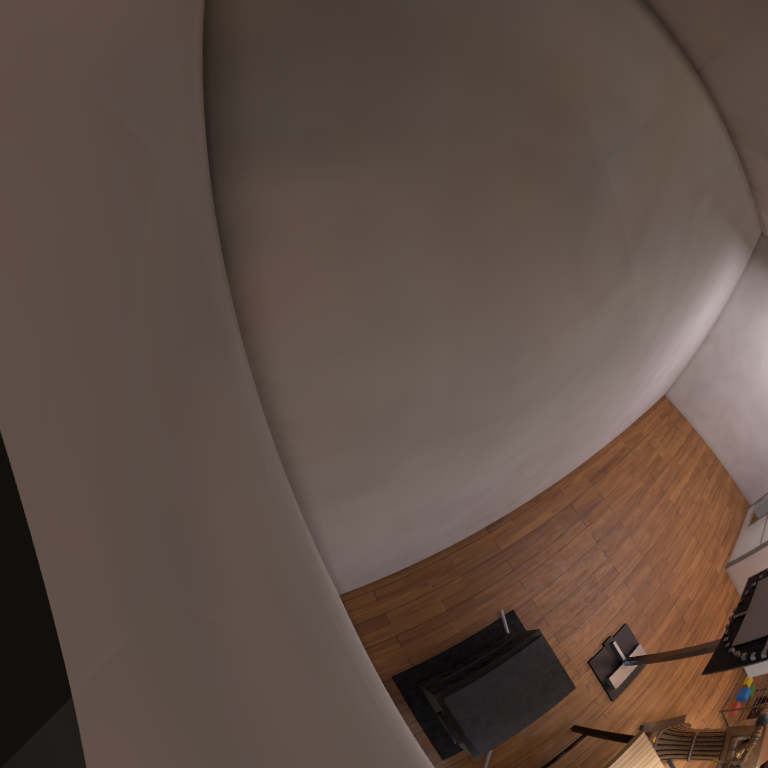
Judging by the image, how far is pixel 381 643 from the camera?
1654 mm

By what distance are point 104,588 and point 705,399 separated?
16.947 ft

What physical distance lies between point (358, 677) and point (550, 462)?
1792 mm

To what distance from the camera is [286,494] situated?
316 mm

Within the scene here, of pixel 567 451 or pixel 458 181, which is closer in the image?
pixel 458 181

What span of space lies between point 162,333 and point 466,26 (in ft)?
1.220

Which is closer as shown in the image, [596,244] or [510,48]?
[510,48]

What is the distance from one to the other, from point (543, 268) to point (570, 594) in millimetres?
2555

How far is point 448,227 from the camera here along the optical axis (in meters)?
0.343

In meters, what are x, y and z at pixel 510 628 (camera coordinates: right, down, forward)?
(0.876, 1.694, 1.707)

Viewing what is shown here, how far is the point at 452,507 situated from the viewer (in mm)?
1258

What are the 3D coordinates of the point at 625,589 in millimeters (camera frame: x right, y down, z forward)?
(2011, 1711, 1815)

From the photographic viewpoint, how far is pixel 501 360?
0.601 metres

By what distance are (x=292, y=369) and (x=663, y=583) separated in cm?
348.7

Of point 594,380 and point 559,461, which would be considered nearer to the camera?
point 594,380

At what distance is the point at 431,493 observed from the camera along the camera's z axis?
38.75 inches

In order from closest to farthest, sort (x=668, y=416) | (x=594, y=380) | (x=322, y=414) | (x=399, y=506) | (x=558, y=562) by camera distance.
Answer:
(x=322, y=414)
(x=399, y=506)
(x=594, y=380)
(x=558, y=562)
(x=668, y=416)

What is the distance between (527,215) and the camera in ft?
1.227

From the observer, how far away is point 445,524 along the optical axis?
57.44 inches

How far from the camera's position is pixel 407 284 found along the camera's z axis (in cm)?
37.9

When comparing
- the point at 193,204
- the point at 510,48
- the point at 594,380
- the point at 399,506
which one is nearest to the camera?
the point at 193,204

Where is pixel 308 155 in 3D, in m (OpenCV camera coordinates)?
(-0.065, -0.196, 0.228)

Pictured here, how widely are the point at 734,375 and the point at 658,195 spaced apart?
13.938ft
